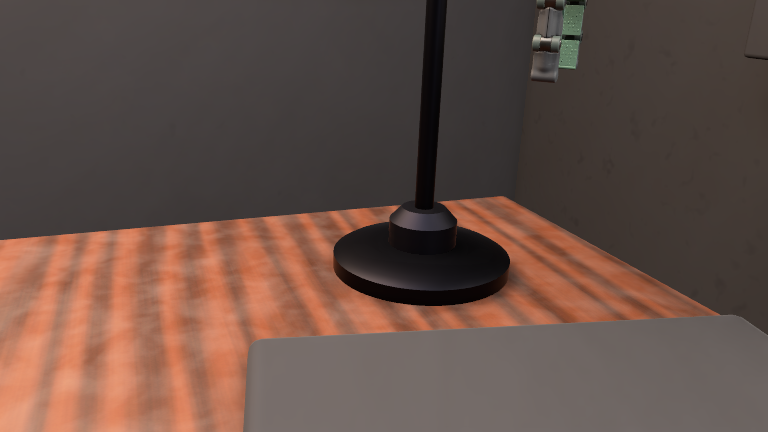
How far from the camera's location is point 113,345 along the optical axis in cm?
57.5

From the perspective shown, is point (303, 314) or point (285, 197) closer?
point (303, 314)

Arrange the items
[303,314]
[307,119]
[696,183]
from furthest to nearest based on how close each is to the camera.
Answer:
[307,119], [696,183], [303,314]

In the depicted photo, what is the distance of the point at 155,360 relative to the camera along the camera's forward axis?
21.82 inches

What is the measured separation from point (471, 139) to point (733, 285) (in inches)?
40.16

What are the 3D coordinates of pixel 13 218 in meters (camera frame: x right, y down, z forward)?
(-1.068, 0.007, 1.841)

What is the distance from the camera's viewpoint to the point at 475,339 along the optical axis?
562 mm

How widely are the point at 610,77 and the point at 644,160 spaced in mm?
284

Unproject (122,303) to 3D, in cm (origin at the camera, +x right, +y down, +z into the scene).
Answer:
(-26.7, 8.9, 65.1)

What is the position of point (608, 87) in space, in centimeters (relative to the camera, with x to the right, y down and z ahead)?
(68.2, -39.0, 193.8)

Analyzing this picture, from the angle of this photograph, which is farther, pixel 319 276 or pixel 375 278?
pixel 319 276

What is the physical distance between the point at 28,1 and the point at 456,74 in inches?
51.33

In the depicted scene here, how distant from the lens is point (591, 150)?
2034 mm

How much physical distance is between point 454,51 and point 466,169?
16.95 inches

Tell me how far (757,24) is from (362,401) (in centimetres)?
126.5

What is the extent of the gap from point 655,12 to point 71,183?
172.3 centimetres

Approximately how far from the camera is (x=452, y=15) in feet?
7.012

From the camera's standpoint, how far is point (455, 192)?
2365 mm

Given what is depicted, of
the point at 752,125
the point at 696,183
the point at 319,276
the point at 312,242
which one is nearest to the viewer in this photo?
the point at 319,276

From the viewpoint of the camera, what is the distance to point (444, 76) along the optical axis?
2198mm

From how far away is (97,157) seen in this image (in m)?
1.871

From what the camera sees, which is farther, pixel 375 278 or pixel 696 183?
pixel 696 183

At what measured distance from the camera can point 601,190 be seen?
79.02 inches
